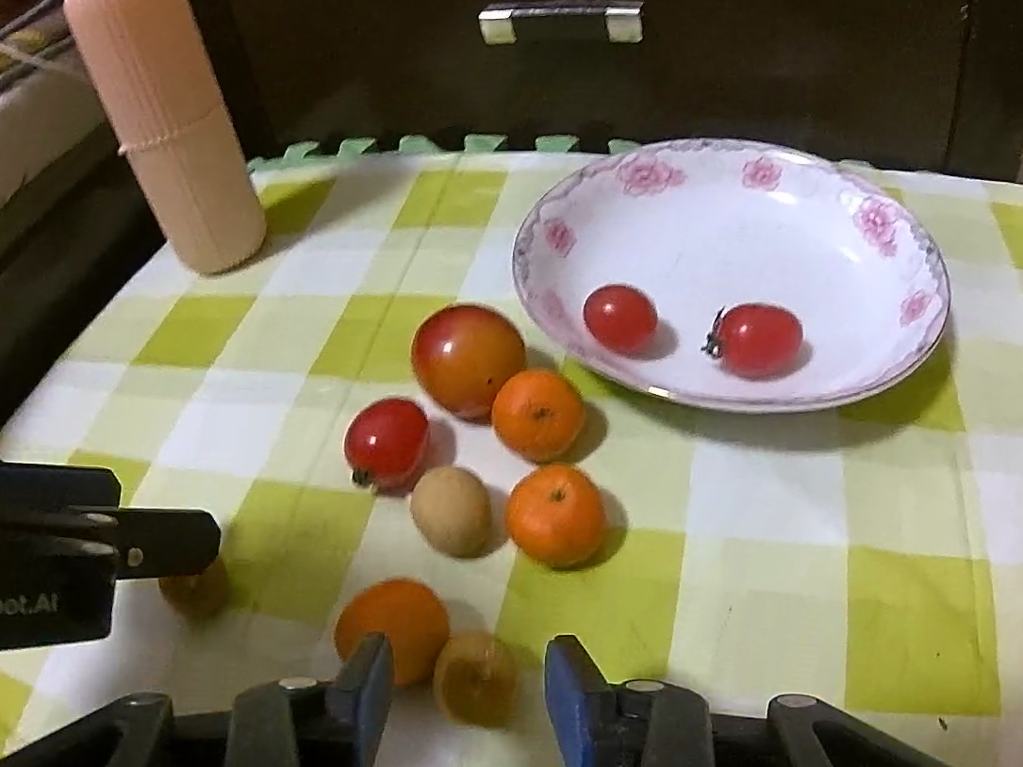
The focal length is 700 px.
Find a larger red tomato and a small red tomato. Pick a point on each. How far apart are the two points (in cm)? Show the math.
Larger red tomato: at (468, 350), depth ≈ 25.3 cm
Small red tomato: at (755, 337), depth ≈ 23.7 cm
Offset across the image ≈ 10.5 cm
Depth offset = 25.3 − 23.7 = 1.6 cm
Distance = √(offset across the image² + depth offset²) = √(10.5² + 1.6²) = 10.6 cm
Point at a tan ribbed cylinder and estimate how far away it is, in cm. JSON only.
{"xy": [127, 10], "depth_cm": 23.9}
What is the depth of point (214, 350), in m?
0.333
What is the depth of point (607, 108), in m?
0.369
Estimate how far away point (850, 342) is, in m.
0.249
